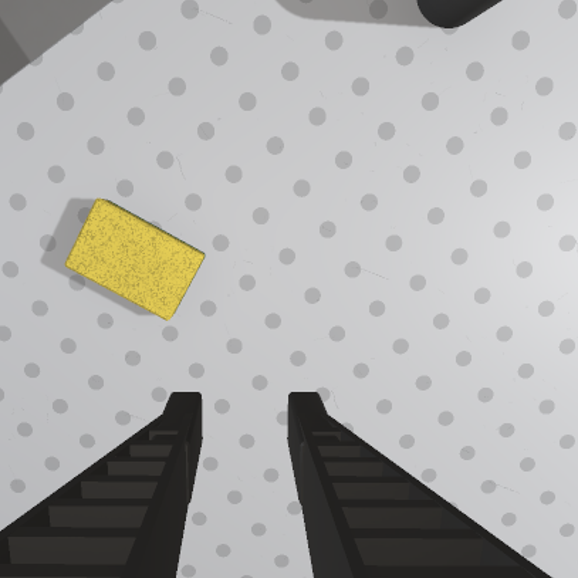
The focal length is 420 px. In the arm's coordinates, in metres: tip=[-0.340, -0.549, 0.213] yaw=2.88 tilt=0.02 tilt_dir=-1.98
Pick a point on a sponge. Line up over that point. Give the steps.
Sponge: pixel (134, 259)
Spot straight below the gripper: (244, 298)
Gap right in the picture ≈ -0.083 m
Gap up in the picture ≈ 0.035 m
Picture right, in the arm's axes = (cos(yaw), sin(yaw)) = (cos(2.88), sin(2.88)) = (-0.966, 0.259)
Picture up, in the arm's axes = (-sin(yaw), cos(yaw)) = (-0.259, -0.966)
Move = gap right × picture right + gap up × picture up = -0.083 × (-0.966, 0.259) + 0.035 × (-0.259, -0.966) = (0.071, -0.055) m
Goal = tip + move = (-0.340, -0.549) + (0.071, -0.055) = (-0.269, -0.604) m
Length of the move = √(0.071² + (-0.055)²) = 0.090 m
Lined up before the move (within 0.02 m)? 0.090 ≥ 0.02, so no
